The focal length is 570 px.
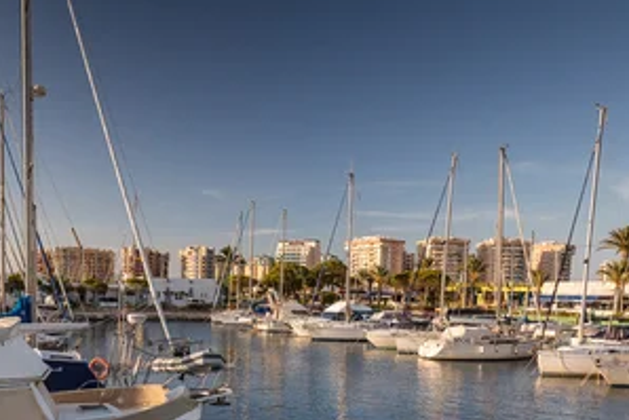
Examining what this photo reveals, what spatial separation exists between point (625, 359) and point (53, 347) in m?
37.7

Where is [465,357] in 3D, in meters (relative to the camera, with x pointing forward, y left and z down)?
(47.86, -11.69, 12.19)

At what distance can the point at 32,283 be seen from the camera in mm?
14636

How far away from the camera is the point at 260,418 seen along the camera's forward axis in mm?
23601

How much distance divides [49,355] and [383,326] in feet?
156

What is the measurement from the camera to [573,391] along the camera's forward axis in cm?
3544

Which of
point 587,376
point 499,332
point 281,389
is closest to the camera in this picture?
point 281,389

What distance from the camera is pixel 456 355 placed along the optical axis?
47743mm

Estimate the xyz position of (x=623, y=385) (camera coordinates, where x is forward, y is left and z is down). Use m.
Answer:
(38.10, -18.37, 11.03)

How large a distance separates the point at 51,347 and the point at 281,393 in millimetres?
18758

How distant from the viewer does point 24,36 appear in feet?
50.5

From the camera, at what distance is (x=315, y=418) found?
24.2 metres

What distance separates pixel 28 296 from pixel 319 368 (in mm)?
29064

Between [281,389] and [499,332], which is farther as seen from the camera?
[499,332]

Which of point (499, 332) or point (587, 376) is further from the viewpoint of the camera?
point (499, 332)

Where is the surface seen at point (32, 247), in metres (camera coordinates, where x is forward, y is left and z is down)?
(14.27, 7.68, 1.03)

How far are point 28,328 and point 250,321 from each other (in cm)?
6589

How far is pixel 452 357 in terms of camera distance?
47820mm

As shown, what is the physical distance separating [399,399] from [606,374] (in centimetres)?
1537

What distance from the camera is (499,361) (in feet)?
158

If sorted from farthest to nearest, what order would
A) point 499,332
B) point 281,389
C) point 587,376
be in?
1. point 499,332
2. point 587,376
3. point 281,389

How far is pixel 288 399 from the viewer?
28.3 meters
